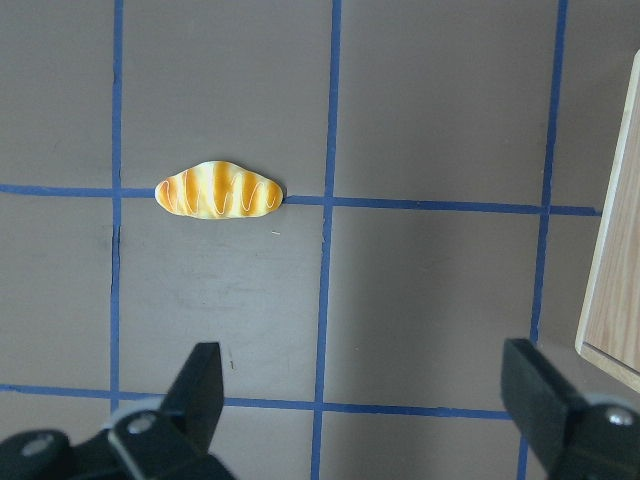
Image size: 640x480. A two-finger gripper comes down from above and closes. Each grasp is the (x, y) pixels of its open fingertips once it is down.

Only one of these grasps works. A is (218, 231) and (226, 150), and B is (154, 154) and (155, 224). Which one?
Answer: A

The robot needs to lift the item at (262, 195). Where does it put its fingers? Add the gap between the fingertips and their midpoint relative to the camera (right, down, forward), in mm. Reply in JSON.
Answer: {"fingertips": [[218, 152], [223, 228]], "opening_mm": 80, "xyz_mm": [-113, -51, 493]}

